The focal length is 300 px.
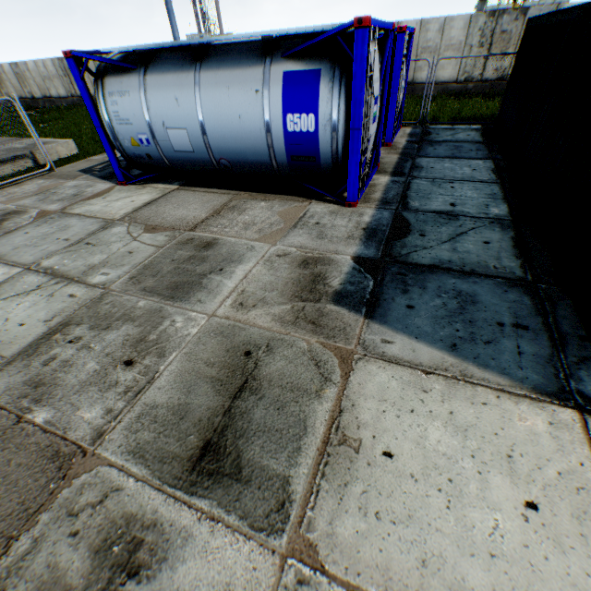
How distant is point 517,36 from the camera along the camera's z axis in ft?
49.8

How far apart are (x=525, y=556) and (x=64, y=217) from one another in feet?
30.7

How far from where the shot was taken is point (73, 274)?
5012 millimetres

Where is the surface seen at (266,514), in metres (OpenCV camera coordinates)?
(-0.22, 1.65, 2.22)

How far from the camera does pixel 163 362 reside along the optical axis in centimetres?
342

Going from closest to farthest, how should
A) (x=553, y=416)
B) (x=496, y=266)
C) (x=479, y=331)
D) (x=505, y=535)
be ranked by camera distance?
(x=505, y=535)
(x=553, y=416)
(x=479, y=331)
(x=496, y=266)

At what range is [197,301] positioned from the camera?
4.24 metres

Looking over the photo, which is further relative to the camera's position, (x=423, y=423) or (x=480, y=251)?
(x=480, y=251)

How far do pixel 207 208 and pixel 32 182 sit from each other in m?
7.00

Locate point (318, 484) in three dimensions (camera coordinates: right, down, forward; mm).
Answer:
(181, 1508, 2359)

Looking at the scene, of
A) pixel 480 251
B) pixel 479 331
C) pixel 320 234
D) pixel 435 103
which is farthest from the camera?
pixel 435 103

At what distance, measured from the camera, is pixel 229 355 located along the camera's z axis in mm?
3432

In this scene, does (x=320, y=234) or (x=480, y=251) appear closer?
(x=480, y=251)

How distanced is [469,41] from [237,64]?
17201 millimetres

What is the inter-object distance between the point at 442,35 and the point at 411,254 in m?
18.7

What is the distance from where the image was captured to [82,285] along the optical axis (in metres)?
4.74

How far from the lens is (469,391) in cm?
289

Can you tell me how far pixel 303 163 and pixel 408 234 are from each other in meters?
2.73

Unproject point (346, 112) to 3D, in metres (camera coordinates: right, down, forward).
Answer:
(0.94, -3.35, 5.40)

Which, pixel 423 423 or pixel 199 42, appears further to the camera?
pixel 199 42

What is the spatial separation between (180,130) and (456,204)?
250 inches

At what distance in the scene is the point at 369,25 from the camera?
4.60m

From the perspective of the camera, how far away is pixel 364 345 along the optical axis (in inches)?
135
